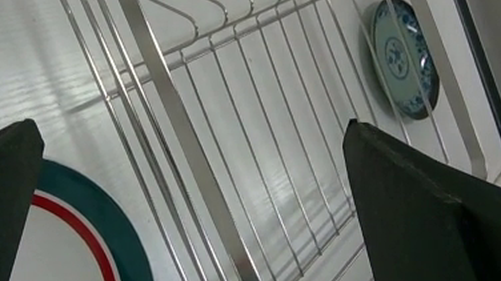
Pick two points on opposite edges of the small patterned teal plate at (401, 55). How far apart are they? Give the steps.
True span ≈ 15.1 cm
Opposite edges: (383, 0), (422, 118)
Span in the image = √((422 - 383)² + (118 - 0)²) = 124 px
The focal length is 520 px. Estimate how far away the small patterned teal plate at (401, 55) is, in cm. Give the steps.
Depth = focal length · true span / span in the image = 520 · 15.1 / 124 = 63.3 cm
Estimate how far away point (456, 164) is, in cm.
67.9
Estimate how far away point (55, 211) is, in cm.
30.5
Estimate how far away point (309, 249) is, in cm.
45.7
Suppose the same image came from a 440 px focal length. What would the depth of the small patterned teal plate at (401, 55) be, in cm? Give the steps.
Depth = focal length · true span / span in the image = 440 · 15.1 / 124 = 53.6 cm
